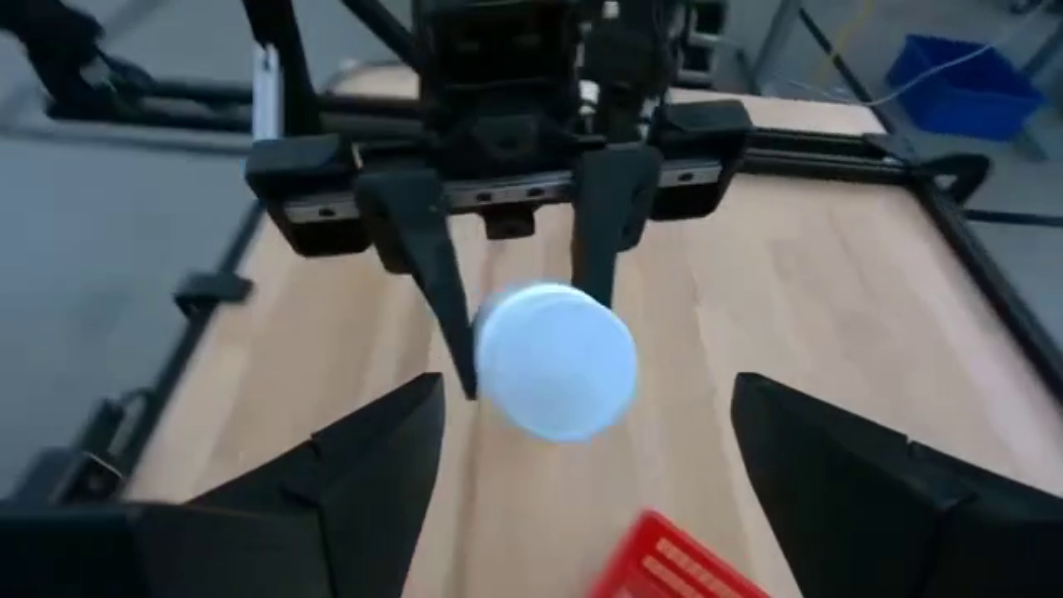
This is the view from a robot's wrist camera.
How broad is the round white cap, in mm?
about 38 millimetres
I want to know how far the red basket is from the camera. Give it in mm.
about 330 millimetres
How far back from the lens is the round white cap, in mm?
about 126 millimetres
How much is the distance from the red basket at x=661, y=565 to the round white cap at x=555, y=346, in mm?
about 266 millimetres
